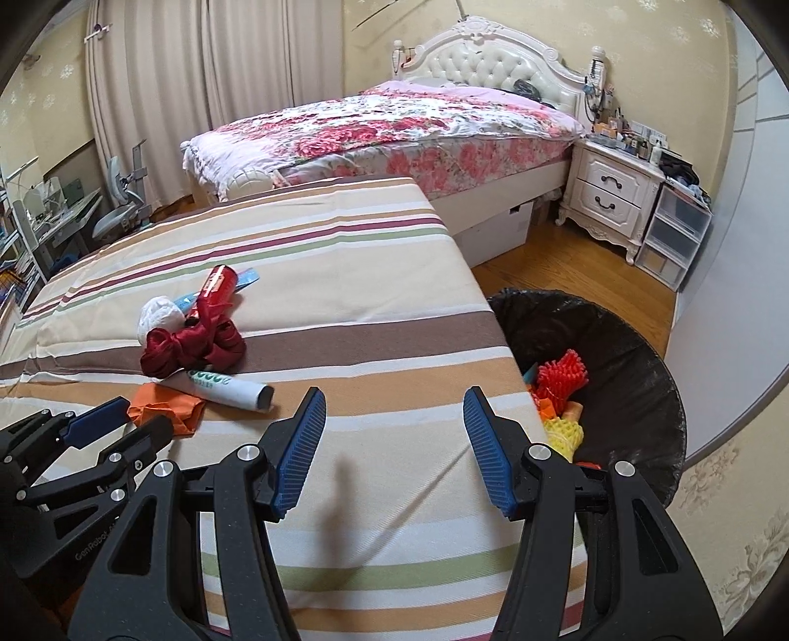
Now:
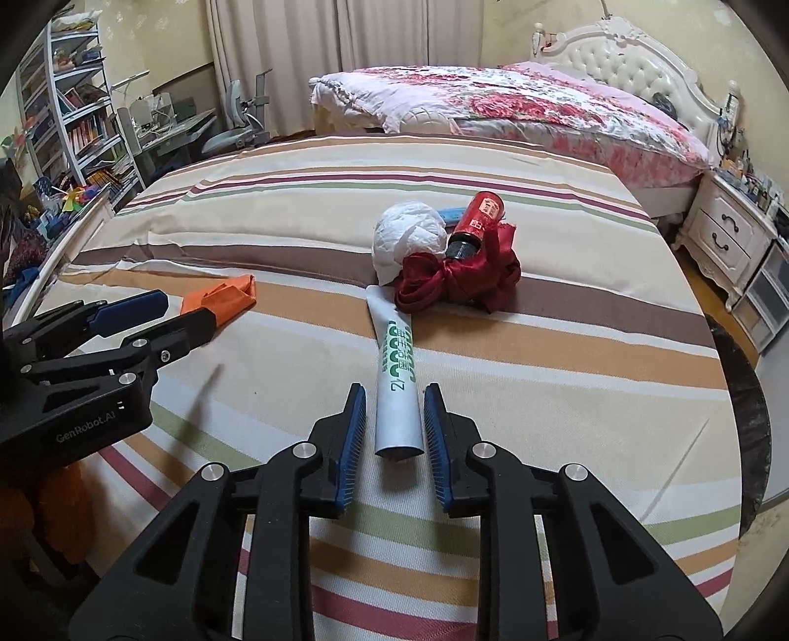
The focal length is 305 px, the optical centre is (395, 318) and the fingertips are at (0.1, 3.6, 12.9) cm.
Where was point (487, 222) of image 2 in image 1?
[208, 298]
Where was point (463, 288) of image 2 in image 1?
[189, 362]
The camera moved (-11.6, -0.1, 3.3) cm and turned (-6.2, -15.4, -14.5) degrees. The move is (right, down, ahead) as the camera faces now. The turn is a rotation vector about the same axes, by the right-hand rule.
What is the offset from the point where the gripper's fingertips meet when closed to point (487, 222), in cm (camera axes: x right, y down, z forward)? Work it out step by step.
Same point in image 1: (208, 298)
Lens distortion: too large to triangulate
Estimated depth ≈ 17.0 cm
Right of the camera ≈ 5.5 cm
Down from the camera ≈ -5.7 cm
Offset = (right, down, depth) - fingertips = (5.5, -5.7, 17.0) - (0.1, 3.6, 12.9) = (5.4, -9.3, 4.1) cm
Would the fingertips close on that exact spot? no
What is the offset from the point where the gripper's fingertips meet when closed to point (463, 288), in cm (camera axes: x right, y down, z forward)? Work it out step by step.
Same point in image 1: (189, 362)
Lens distortion: too large to triangulate
Estimated depth ≈ 14.0 cm
Right of the camera = (x - centre x) · depth / focal length = (463 - 395) · 14.0 / 305 = 3.1 cm
Down from the camera = (y - centre y) · depth / focal length = (288 - 318) · 14.0 / 305 = -1.4 cm
Offset = (right, down, depth) - fingertips = (3.1, -1.4, 14.0) - (0.1, 3.6, 12.9) = (3.0, -5.0, 1.1) cm
Would the fingertips close on that exact spot? no
